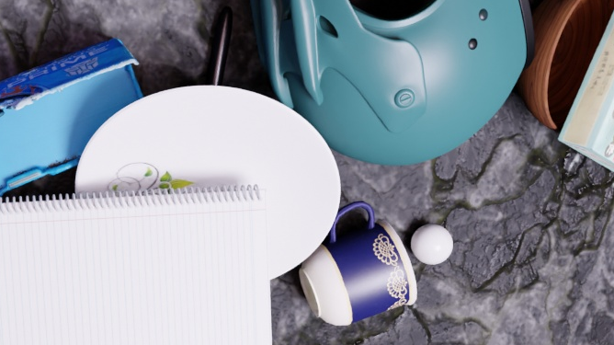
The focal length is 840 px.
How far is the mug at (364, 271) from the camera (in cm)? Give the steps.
Edge pixels: (343, 206), (378, 314)
Physical span ≈ 10.7 cm
Span in pixels = √((378 - 343)² + (314 - 206)²) = 114 px
Depth = focal length · physical span / span in pixels = 840 · 10.7 / 114 = 78.8 cm
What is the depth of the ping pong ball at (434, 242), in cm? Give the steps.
Edge pixels: (410, 244), (453, 244)
Physical span ≈ 4.3 cm
Span in pixels = 453 - 410 = 43 px
Depth = focal length · physical span / span in pixels = 840 · 4.3 / 43 = 84.0 cm
